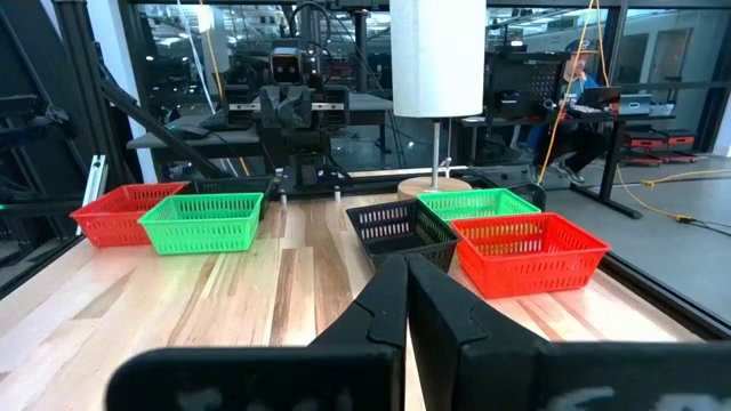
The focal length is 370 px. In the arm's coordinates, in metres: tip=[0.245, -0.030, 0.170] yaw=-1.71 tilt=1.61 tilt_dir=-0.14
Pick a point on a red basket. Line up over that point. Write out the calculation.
Red basket: pixel (541, 255)
Where the gripper would land: below the picture
Offset right in the picture ≈ 0.163 m
Offset up in the picture ≈ 0.250 m
Picture right, in the arm's axes = (cos(yaw), sin(yaw)) = (cos(-1.71), sin(-1.71)) = (-0.139, -0.990)
Picture up, in the arm's axes = (-sin(yaw), cos(yaw)) = (0.990, -0.139)
Move = offset right × picture right + offset up × picture up = 0.163 × (-0.139, -0.990) + 0.250 × (0.990, -0.139) = (0.225, -0.196) m
Target = tip + move = (0.245, -0.030) + (0.225, -0.196) = (0.470, -0.226) m
Length of the move = √(0.225² + (-0.196)²) = 0.298 m
Already lined up (within 0.02 m)? 0.298 ≥ 0.02, so no
